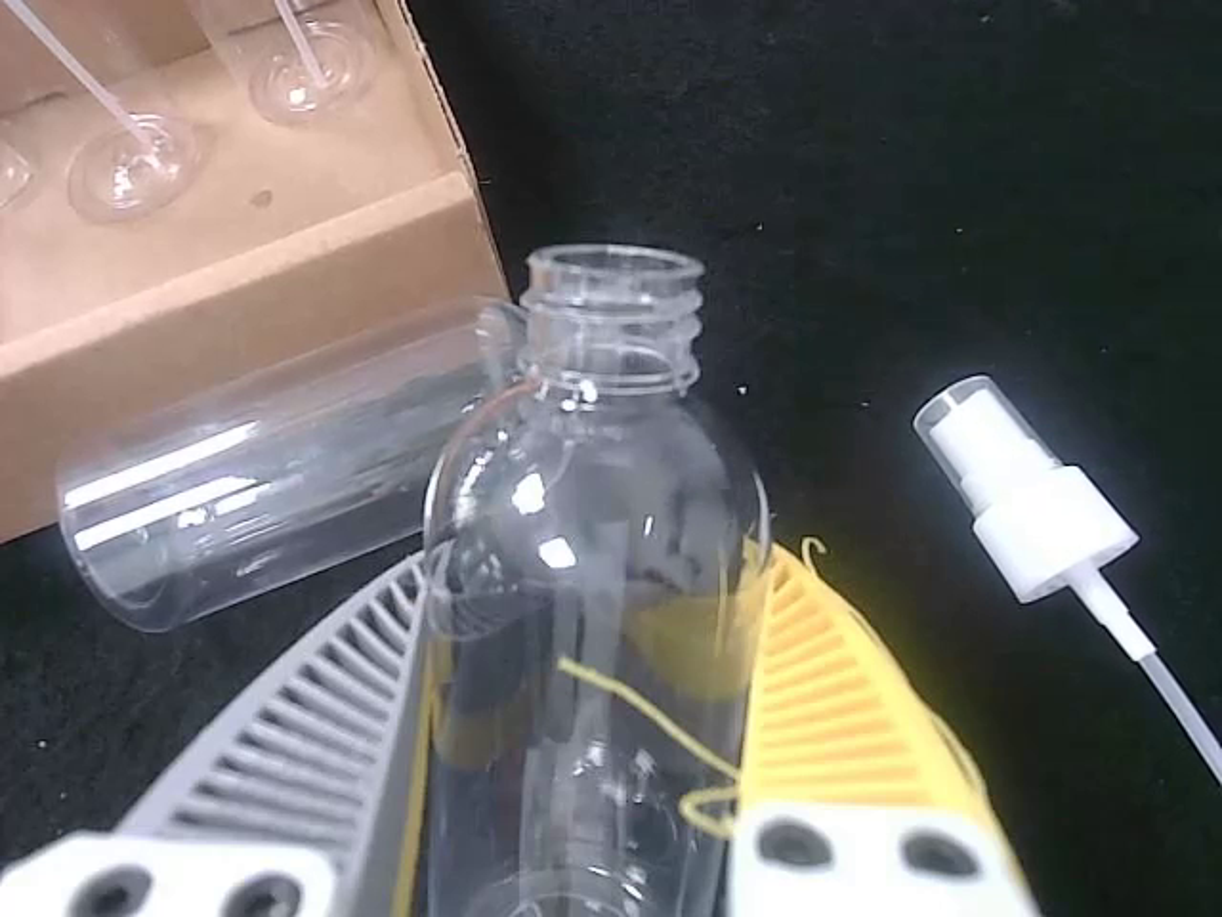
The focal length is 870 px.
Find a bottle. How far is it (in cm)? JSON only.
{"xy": [596, 514], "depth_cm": 9.5}
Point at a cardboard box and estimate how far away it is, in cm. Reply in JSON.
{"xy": [319, 230], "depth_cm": 14.2}
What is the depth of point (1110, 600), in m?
0.162
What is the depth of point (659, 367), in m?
0.095
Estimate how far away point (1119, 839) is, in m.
0.153
